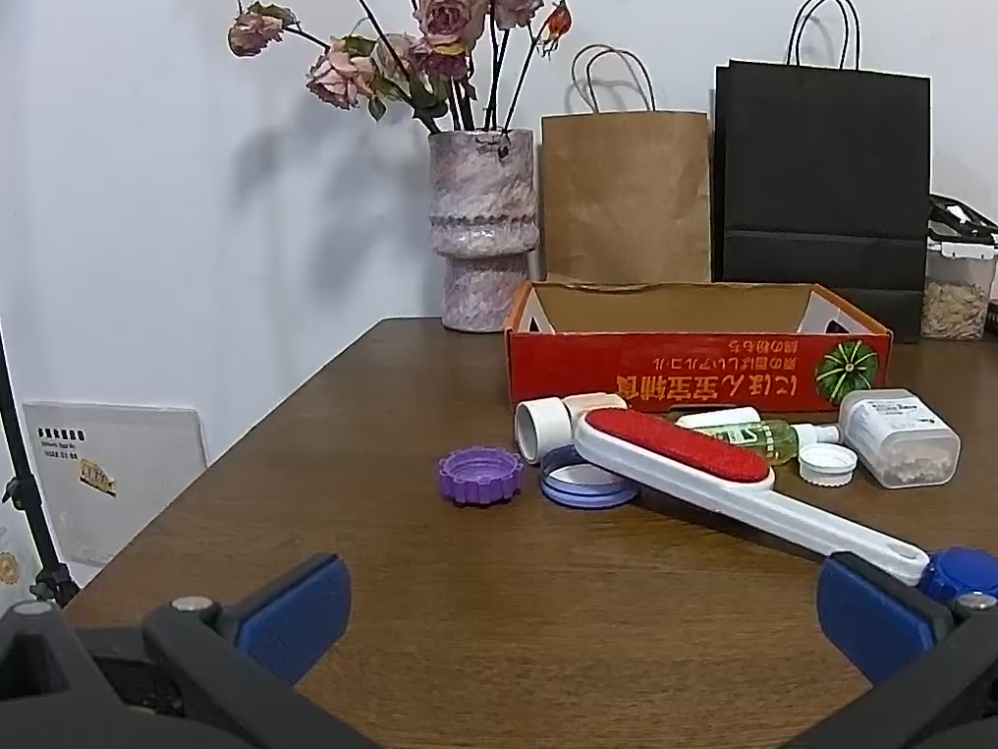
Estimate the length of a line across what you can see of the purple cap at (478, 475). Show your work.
Real size ≈ 5.3 cm
Edges: (438, 475), (522, 475)
Size in pixels = 522 − 438 = 84 px
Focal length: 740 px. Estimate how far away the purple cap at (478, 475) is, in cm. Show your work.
Distance from the camera = focal length × real size ÷ size in pixels = 740 × 5.3 ÷ 84 = 46.7 cm
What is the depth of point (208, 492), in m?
0.471
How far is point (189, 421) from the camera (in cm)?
105.7
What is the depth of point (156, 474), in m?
1.087
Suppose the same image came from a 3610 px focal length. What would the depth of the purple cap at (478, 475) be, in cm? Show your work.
Distance from the camera = focal length × real size ÷ size in pixels = 3610 × 5.3 ÷ 84 = 227.8 cm
